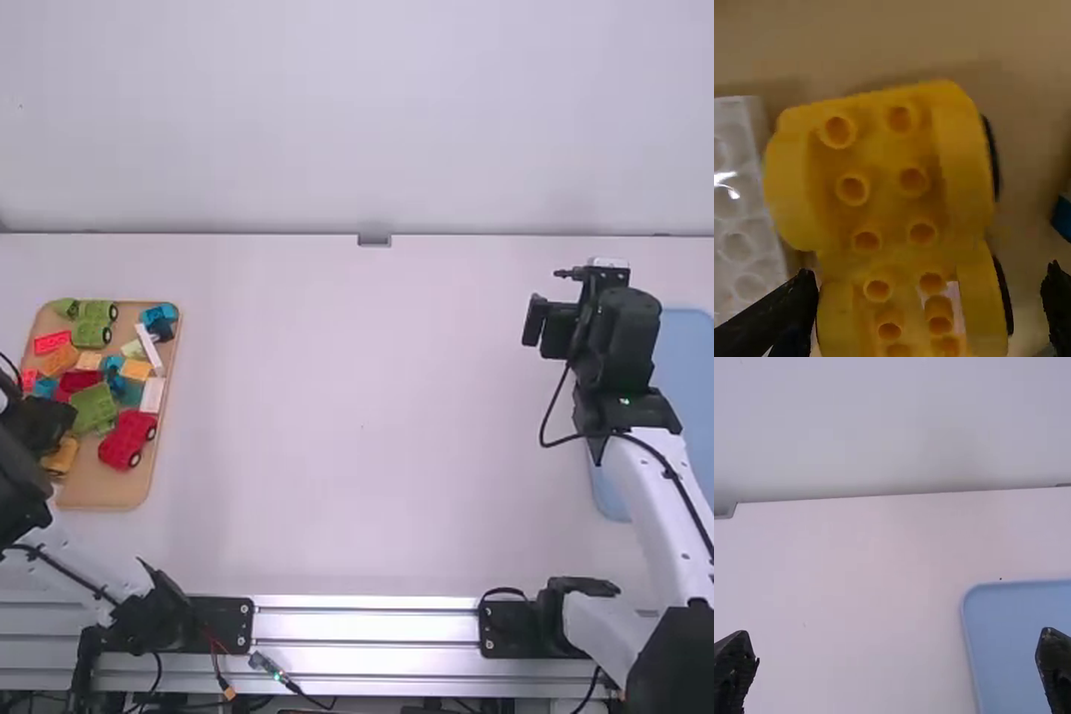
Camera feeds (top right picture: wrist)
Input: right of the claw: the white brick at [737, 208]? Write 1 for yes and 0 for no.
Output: 0
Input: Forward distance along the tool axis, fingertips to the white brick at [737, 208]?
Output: 0.007 metres
